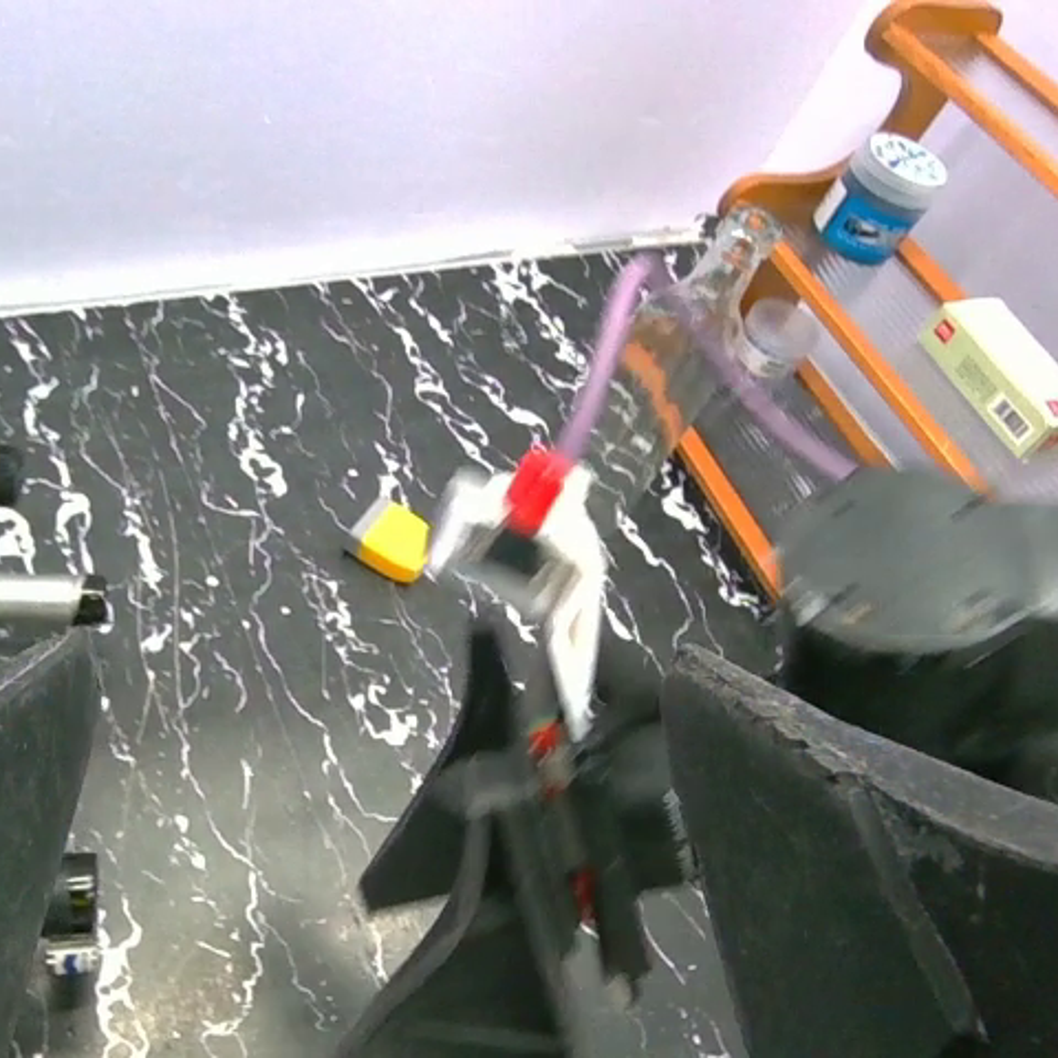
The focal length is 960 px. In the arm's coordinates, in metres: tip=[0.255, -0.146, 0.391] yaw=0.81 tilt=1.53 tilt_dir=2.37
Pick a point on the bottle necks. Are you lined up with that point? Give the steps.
Bottle necks: at (31, 600)
Spot straight below the gripper: (181, 1051)
Error right in the picture ≈ -0.108 m
Error up in the picture ≈ 0.199 m
Picture right, in the arm's axes = (cos(yaw), sin(yaw)) = (cos(0.81), sin(0.81)) = (0.689, 0.724)
Picture up, in the arm's axes = (-sin(yaw), cos(yaw)) = (-0.724, 0.689)
Move = error right · picture right + error up · picture up = -0.108 · (0.689, 0.724) + 0.199 · (-0.724, 0.689) = (-0.218, 0.059) m
New position = tip + move = (0.255, -0.146) + (-0.218, 0.059) = (0.037, -0.087) m
Distance to move = √((-0.218)² + 0.059²) = 0.226 m
Lined up (within 0.02 m)? 0.226 ≥ 0.02, so no
